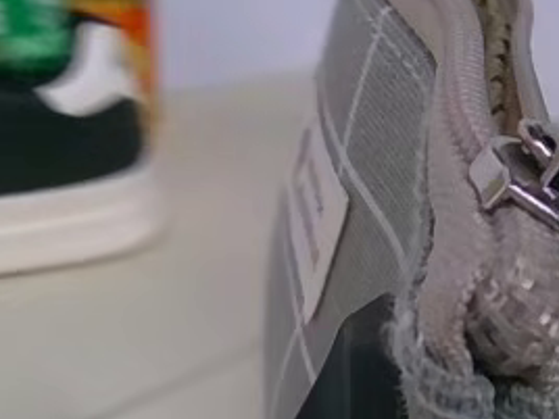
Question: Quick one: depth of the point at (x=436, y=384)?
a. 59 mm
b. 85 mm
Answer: a. 59 mm

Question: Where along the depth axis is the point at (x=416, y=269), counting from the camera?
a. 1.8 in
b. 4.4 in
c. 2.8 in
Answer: c. 2.8 in

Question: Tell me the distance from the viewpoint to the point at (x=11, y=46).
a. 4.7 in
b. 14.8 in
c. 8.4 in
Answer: b. 14.8 in

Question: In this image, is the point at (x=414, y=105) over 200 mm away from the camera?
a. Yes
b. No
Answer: b. No

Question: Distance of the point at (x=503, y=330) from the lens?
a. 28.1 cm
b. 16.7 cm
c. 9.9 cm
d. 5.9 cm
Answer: d. 5.9 cm

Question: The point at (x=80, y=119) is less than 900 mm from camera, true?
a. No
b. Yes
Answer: b. Yes

